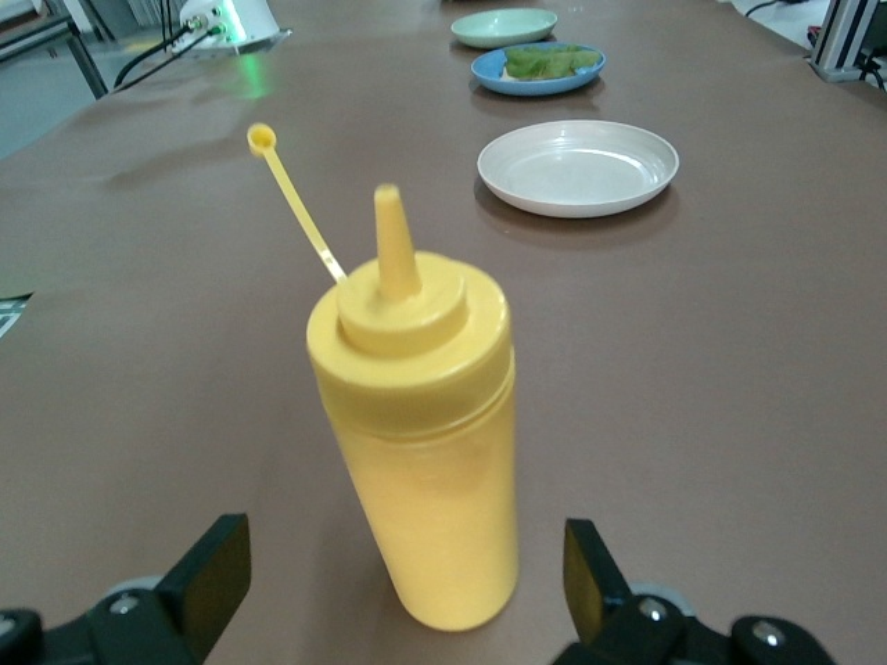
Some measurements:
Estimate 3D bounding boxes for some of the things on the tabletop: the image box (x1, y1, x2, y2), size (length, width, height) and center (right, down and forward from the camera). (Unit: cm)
1. yellow squeeze bottle: [306, 184, 518, 630], [5.5, 4.2, 19.0], [-0.2, 5.3, 19.5] cm

